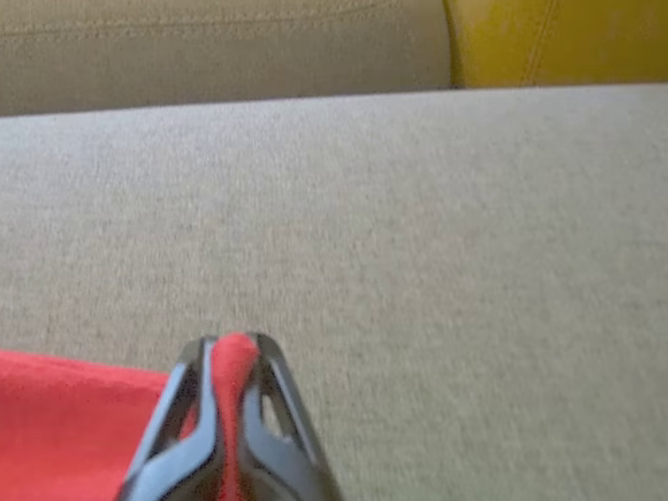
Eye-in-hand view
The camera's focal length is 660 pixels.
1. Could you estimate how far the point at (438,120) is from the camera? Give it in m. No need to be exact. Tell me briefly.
The camera is separated from the point at (438,120) by 0.28 meters.
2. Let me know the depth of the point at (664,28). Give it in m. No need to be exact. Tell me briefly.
In this image, the depth of the point at (664,28) is roughly 0.41 meters.
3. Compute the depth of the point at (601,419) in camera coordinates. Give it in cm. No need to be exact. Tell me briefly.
The camera is separated from the point at (601,419) by 18 centimeters.
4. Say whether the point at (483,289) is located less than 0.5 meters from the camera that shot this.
yes
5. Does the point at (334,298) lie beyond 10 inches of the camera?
no
